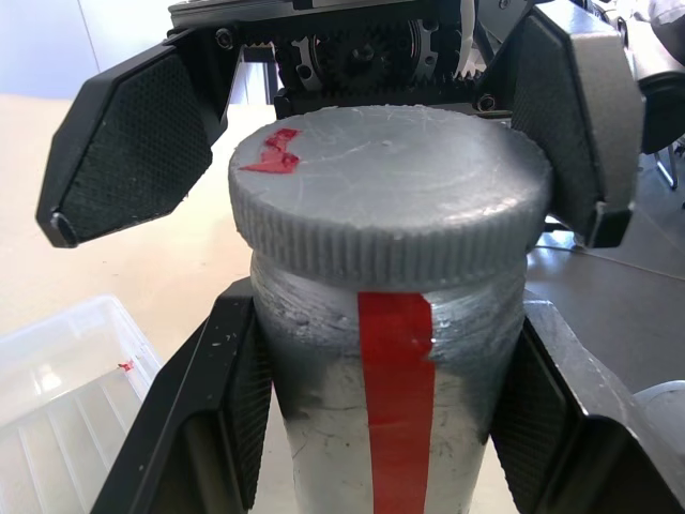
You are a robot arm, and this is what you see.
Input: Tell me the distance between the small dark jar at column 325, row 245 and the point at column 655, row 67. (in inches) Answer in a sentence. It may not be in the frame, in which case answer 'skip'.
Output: skip
Input: please estimate depth for the jar at column 391, row 407
(in inches) Answer in a sentence. It may not be in the frame, in which case answer 'skip'.
Output: It's roughly 2.5 inches from the lens.
Input: How far from the camera would you say the point at column 88, row 220 is (inches)? Answer in a sentence.
Output: It's about 2.7 inches away.
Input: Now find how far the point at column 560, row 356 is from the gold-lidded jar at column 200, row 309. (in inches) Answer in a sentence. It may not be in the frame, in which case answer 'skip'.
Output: skip
